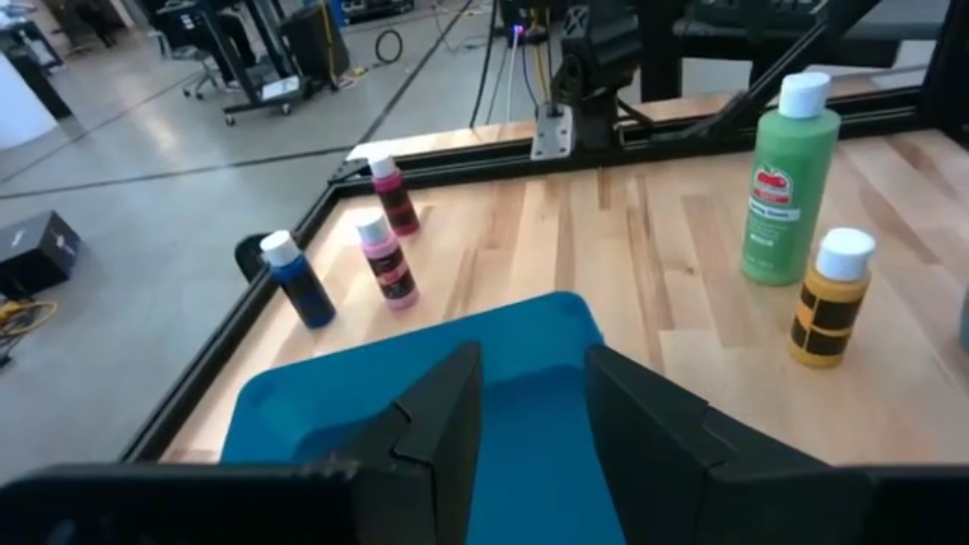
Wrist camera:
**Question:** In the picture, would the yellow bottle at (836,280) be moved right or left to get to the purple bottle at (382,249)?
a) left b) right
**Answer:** a

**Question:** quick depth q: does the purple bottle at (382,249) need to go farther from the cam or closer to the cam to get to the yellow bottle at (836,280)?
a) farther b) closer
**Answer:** b

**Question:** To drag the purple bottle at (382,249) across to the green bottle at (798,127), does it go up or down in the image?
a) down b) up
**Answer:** b

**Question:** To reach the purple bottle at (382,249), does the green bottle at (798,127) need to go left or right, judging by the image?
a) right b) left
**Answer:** b

